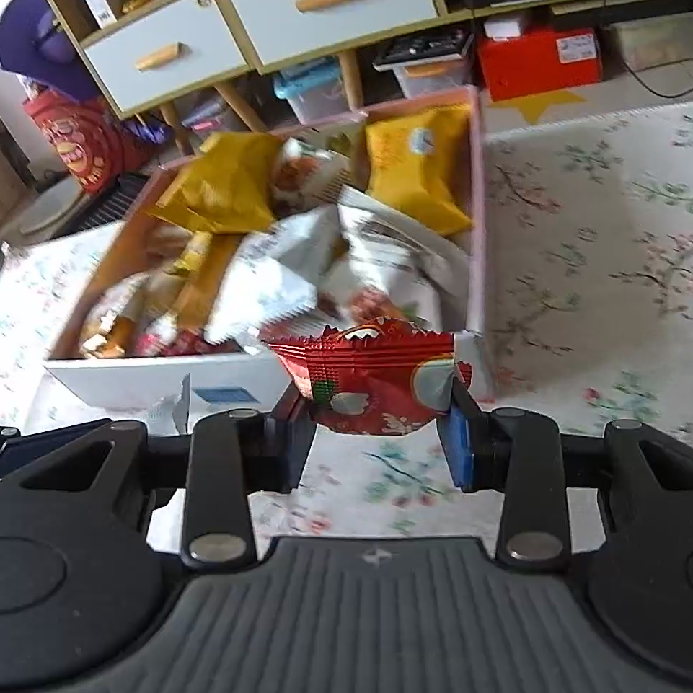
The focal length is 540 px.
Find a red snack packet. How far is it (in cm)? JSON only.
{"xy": [373, 378], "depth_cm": 11.5}
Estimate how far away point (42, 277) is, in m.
0.453
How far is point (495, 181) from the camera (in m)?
0.319
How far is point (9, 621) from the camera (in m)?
0.036
